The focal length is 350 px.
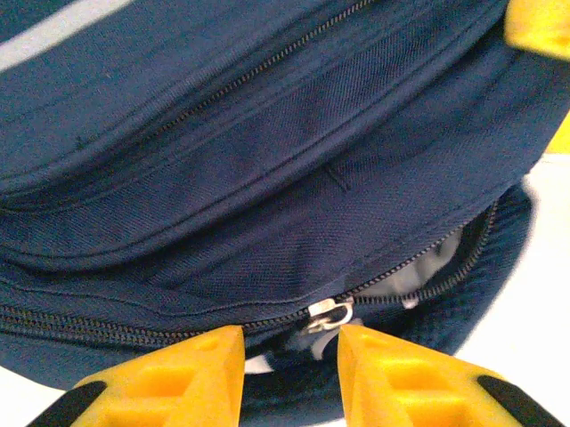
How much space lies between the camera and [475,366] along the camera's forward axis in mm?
68

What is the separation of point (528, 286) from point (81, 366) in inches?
10.11

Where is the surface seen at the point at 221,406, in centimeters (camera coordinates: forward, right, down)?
(6.8, -1.3, 3.8)

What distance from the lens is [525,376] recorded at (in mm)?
211

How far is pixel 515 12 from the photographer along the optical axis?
0.328 feet

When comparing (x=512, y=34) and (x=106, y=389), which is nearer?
(x=106, y=389)

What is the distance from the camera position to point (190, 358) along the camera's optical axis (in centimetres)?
7.3

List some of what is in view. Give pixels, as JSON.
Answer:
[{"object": "silver zip slider", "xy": [330, 316]}]

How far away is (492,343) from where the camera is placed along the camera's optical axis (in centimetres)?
21.1

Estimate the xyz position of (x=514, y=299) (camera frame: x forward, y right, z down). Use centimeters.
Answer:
(22.4, 14.8, 5.6)

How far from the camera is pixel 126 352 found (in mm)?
111

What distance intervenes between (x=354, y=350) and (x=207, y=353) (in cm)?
3.2

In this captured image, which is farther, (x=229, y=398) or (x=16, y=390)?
(x=16, y=390)

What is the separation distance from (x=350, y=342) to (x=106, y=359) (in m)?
0.082

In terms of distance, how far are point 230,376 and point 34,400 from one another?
123mm

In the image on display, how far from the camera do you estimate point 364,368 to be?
0.068 metres

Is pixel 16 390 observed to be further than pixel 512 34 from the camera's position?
Yes

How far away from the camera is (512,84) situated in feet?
0.349
